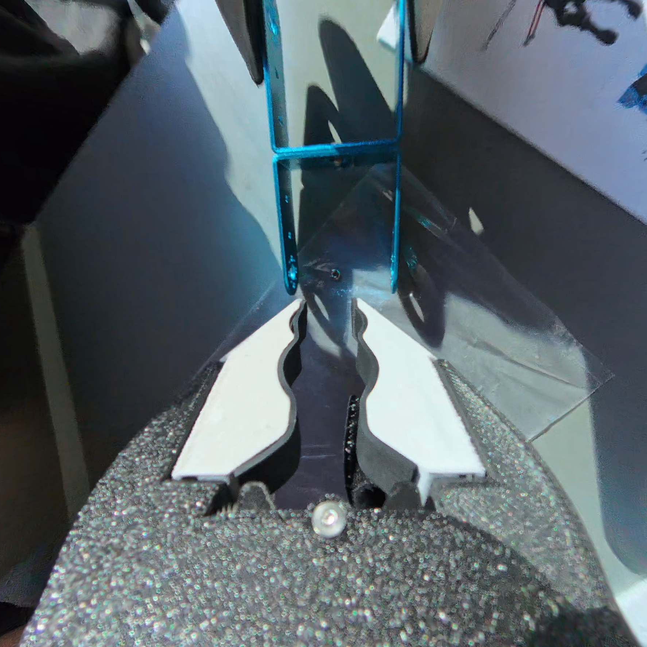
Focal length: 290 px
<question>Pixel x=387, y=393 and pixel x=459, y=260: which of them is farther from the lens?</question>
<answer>pixel x=459, y=260</answer>
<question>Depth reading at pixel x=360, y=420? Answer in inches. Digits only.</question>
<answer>2.9</answer>
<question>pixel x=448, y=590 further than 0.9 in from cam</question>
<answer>Yep.</answer>
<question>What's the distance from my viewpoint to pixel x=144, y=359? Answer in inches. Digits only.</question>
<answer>7.7</answer>
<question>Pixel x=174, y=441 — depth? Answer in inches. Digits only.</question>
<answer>2.7</answer>
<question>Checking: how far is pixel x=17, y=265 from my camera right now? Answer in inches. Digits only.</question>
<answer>7.6</answer>
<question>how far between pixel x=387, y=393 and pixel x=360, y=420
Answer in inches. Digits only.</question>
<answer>0.5</answer>
